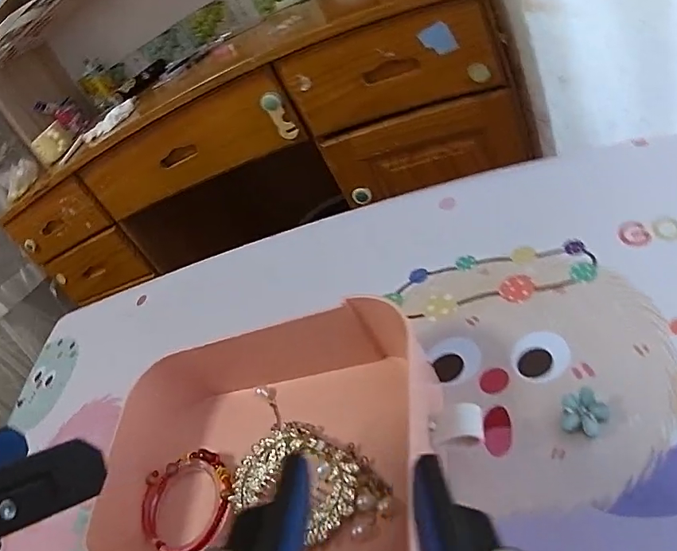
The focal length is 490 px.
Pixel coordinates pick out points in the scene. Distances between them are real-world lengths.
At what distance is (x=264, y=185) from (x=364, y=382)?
1.113 meters

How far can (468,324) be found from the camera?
0.253 metres

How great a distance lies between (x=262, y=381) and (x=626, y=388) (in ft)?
0.653

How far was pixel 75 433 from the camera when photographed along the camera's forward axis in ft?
1.134

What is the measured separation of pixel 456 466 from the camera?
0.652ft

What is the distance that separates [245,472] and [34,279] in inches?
49.47

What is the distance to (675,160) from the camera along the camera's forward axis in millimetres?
272

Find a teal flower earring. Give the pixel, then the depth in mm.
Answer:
(583,412), 177 mm

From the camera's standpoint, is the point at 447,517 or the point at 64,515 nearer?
the point at 447,517

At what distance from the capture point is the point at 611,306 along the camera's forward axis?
0.220 meters

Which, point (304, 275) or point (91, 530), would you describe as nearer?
point (91, 530)

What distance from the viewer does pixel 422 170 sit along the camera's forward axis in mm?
822

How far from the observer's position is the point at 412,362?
0.188 meters

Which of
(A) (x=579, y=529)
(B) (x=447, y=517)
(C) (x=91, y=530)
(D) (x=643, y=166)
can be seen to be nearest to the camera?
(B) (x=447, y=517)

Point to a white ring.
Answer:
(464, 423)

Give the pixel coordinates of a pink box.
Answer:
(396, 352)

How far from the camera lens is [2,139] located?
111.8 cm

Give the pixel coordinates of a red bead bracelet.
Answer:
[187, 503]

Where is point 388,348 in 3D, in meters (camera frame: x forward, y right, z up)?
(0.249, 0.026, -0.038)

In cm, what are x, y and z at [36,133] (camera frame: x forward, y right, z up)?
(115.6, -85.4, 43.2)

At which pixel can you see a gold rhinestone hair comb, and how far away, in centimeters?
(326, 479), 21.5 centimeters

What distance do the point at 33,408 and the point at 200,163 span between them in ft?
1.868
